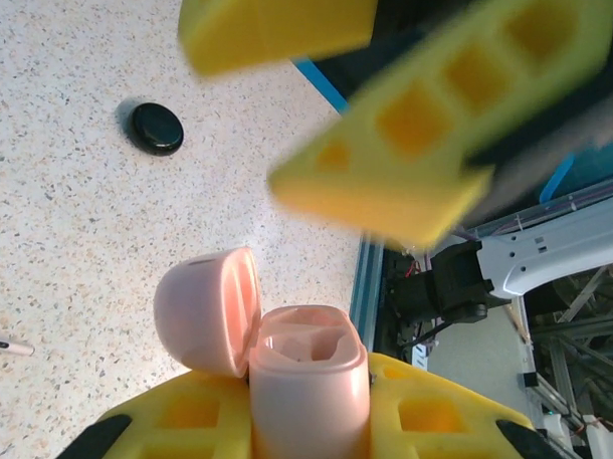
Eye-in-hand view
est. distance the pink charging case seen at column 307, row 378 to the point at column 376, row 330 ... 0.456 m
distance camera to the pink charging case seen at column 307, row 378 ... 0.057 m
viewer distance to the point at column 212, row 196 ... 0.382 m
the point at column 169, row 117 distance from lens ... 0.352 m
the point at column 376, row 330 distance from lens ... 0.492 m
d(the point at column 94, row 277, the point at column 71, row 290) ... 0.018 m
distance between the point at column 169, row 117 and the point at column 552, row 335 ... 3.743 m
the point at column 71, row 290 observed depth ... 0.264 m
